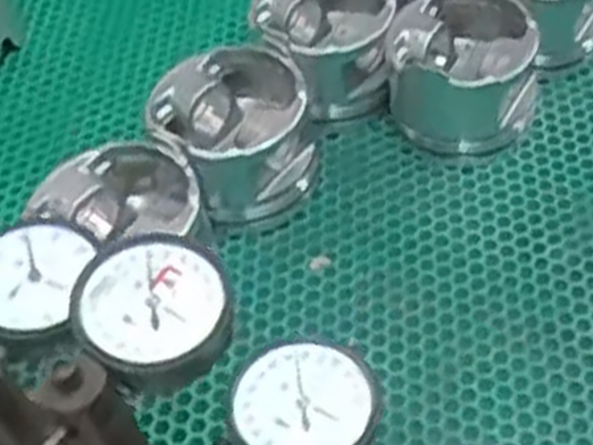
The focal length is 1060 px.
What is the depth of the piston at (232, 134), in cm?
70.8
